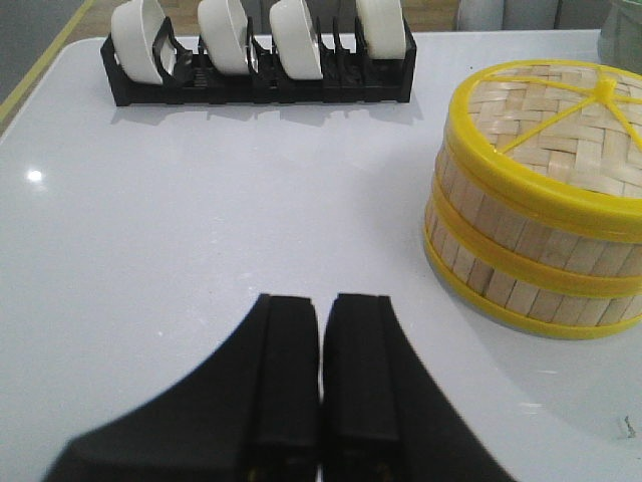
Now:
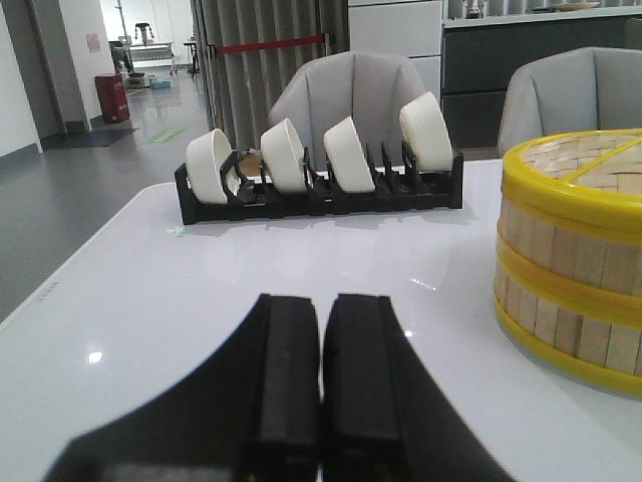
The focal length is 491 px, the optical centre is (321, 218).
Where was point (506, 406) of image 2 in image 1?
[418, 338]
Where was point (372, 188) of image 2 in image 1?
[320, 76]
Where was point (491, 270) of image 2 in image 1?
[426, 186]
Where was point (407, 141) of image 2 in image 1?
[360, 22]
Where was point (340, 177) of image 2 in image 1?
[286, 63]
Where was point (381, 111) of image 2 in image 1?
out of view
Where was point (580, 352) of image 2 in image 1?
[487, 294]
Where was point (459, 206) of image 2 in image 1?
[407, 100]
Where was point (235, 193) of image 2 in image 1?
[170, 71]
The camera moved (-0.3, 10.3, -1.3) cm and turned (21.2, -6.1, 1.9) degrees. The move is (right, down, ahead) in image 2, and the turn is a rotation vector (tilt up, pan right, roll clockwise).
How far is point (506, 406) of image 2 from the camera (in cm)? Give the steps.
In image 1: (418, 338)
Lens distortion: small
With the camera's turn undone = (418, 338) rotated by (-21.2, 6.1, -1.9) degrees = (507, 564)
Parallax in y = 564 - 406 = 158 px
Pixels from centre = 564 - 218 = 346 px
Depth = (focal length * move down - pixels from centre * move ahead) / parallax = (491 * 10.3 - 346 * (-1.3)) / 158 = (5057.3 - (-449.8)) / 158 = 5507.1 / 158 = 34.9 cm
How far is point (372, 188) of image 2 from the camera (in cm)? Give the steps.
In image 1: (320, 76)
Lens distortion: small
With the camera's turn undone = (320, 76) rotated by (-21.2, 6.1, -1.9) degrees = (371, 261)
Parallax in y = 261 - 188 = 73 px
Pixels from centre = 261 - 218 = 43 px
Depth = (focal length * move down - pixels from centre * move ahead) / parallax = (491 * 10.3 - 43 * (-1.3)) / 73 = (5057.3 - (-55.9)) / 73 = 5113.2 / 73 = 70.0 cm
